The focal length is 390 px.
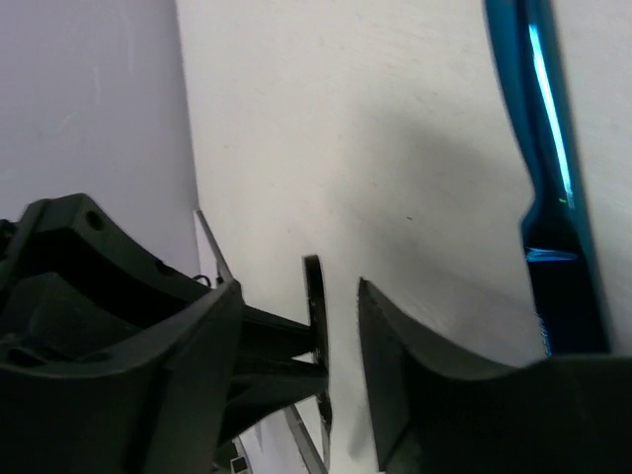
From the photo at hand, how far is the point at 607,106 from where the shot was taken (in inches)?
3.81

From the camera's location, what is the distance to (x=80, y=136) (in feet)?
2.16

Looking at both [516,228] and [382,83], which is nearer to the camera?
[516,228]

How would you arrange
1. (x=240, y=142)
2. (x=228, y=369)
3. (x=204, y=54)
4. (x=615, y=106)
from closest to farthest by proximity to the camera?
(x=615, y=106), (x=228, y=369), (x=240, y=142), (x=204, y=54)

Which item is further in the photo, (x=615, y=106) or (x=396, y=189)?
(x=396, y=189)

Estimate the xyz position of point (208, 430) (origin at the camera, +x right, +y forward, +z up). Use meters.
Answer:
(-0.028, 0.100, -0.049)

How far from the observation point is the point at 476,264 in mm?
146

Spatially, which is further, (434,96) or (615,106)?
(434,96)

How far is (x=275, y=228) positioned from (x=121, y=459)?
0.30 m

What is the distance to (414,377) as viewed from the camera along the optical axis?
0.06 metres

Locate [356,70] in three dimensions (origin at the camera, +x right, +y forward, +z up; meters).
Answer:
(0.020, 0.192, 0.086)

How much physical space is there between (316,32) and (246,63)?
0.466 ft

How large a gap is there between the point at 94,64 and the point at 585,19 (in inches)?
27.69

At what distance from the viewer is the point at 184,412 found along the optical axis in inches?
3.20

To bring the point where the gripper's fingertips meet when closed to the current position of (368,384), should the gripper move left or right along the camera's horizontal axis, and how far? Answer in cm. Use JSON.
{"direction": "right", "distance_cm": 2.2}

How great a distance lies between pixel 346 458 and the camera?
1.007 feet

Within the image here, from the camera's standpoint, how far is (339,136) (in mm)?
220

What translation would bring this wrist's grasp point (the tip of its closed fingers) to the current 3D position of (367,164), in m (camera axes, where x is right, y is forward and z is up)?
(0.033, 0.050, 0.057)

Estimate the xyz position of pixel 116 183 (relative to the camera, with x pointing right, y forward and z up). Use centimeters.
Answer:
(-37.8, 72.6, 11.3)

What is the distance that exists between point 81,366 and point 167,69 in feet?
2.31

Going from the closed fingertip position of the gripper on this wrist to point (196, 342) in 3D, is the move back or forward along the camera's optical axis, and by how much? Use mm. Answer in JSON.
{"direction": "back", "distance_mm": 61}

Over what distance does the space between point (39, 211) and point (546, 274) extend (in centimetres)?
16.6

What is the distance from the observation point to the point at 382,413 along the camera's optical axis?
9.2cm

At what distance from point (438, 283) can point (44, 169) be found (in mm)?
735

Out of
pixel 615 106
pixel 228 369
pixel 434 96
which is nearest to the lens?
pixel 615 106

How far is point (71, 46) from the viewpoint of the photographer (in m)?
0.59

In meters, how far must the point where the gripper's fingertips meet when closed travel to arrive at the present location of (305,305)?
0.18
